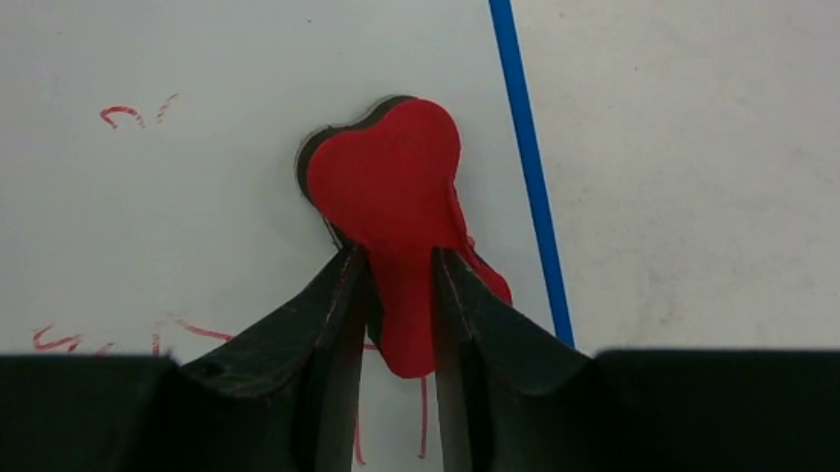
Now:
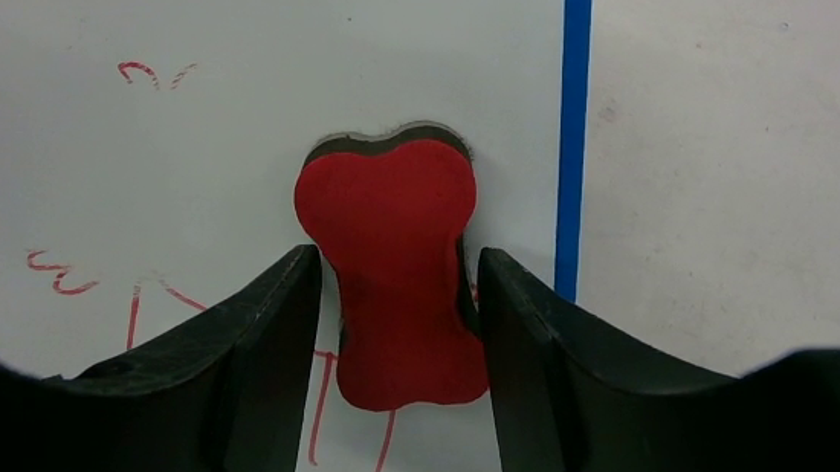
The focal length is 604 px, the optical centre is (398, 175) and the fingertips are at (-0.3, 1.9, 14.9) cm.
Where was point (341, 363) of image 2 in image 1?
[382, 339]
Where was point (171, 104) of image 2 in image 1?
[158, 139]
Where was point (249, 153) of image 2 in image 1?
[242, 168]
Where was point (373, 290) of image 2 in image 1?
[394, 257]
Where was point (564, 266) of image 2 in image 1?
[538, 205]
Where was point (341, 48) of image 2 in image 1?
[309, 49]
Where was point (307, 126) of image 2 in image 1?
[289, 128]
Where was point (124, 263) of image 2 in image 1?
[135, 315]
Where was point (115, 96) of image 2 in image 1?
[100, 146]
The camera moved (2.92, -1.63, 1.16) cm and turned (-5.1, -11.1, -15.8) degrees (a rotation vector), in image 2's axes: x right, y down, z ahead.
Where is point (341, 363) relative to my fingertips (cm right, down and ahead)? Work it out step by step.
In image 1: (382, 339)
Lens distortion: small
Corrected for the turn = (382, 339) rotated by (5.1, 11.1, 15.8) degrees = (461, 290)
Parallax in x = 461 - 341 = 120 px
Pixels from centre = 461 - 398 = 63 px
Depth = (focal length * move right - pixels from centre * move ahead) / parallax = (604 * 2.92 - 63 * 1.16) / 120 = (1763.68 - 73.08) / 120 = 1690.6 / 120 = 14.1 cm
Right of the camera = (x - centre x) * depth / focal length = (341 - 398) * 14.1 / 604 = -1.3 cm
Down from the camera = (y - centre y) * depth / focal length = (363 - 175) * 14.1 / 604 = 4.4 cm
Offset = (right, down, depth) - fingertips = (-1.3, 4.4, 14.1) - (-0.3, 1.9, 14.9) = (-1.0, 2.5, -0.8) cm
If I closed now, would that point be between the fingertips? maybe
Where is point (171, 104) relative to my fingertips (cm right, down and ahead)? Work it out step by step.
In image 1: (158, 139)
Lens distortion: small
Corrected for the turn = (158, 139) rotated by (5.1, 11.1, 15.8) degrees = (307, 42)
Parallax in x = 307 - 171 = 136 px
Pixels from centre = 307 - 398 = -91 px
Depth = (focal length * move right - pixels from centre * move ahead) / parallax = (604 * 2.92 - (-91) * 1.16) / 136 = (1763.68 - (-105.56)) / 136 = 1869.24 / 136 = 13.7 cm
Right of the camera = (x - centre x) * depth / focal length = (171 - 398) * 13.7 / 604 = -5.1 cm
Down from the camera = (y - centre y) * depth / focal length = (104 - 175) * 13.7 / 604 = -1.6 cm
Offset = (right, down, depth) - fingertips = (-5.1, -1.6, 13.7) - (-0.3, 1.9, 14.9) = (-4.8, -3.5, -1.2) cm
If I closed now, would that point be between the fingertips? no
